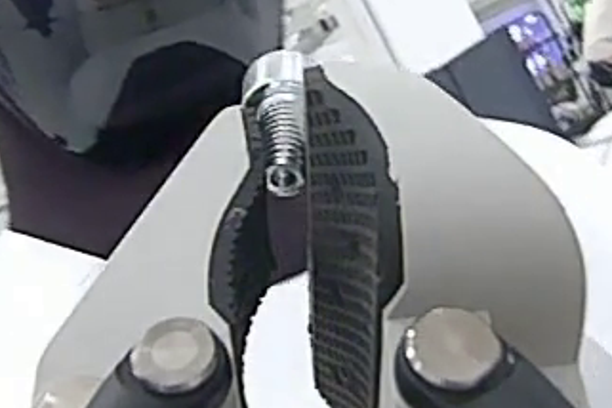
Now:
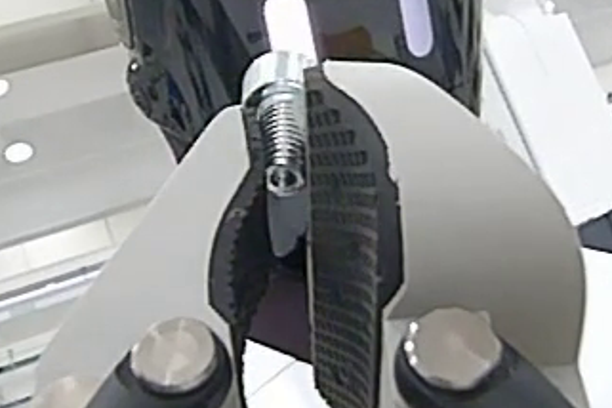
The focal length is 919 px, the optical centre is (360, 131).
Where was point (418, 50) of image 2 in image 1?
out of view
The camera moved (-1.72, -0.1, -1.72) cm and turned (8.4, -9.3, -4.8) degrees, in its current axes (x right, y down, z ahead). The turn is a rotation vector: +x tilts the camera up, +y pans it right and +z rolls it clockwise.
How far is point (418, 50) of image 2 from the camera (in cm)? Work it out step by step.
In image 1: out of view, so can't triangulate
Depth by eye ≈ 36.1 cm
